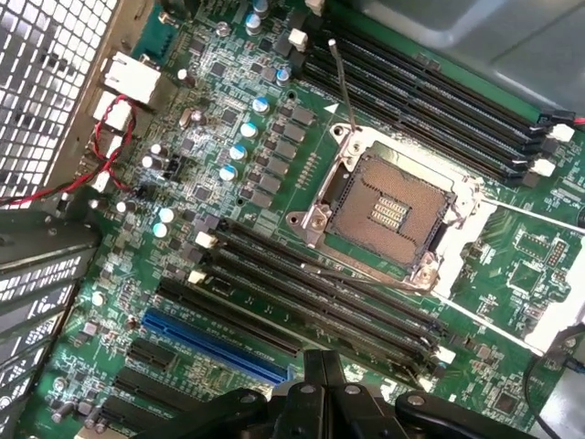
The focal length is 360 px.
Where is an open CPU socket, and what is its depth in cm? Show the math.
Pixel: (388, 206)
Edges: (327, 177), (465, 246)
Apparent size = √((465 - 327)² + (246 - 177)²) = 154 px
Real size ≈ 8.7 cm
Distance = focal length · real size / apparent size = 360 · 8.7 / 154 = 20.3 cm
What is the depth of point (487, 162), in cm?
20.2
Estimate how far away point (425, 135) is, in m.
0.203
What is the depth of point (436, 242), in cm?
21.0
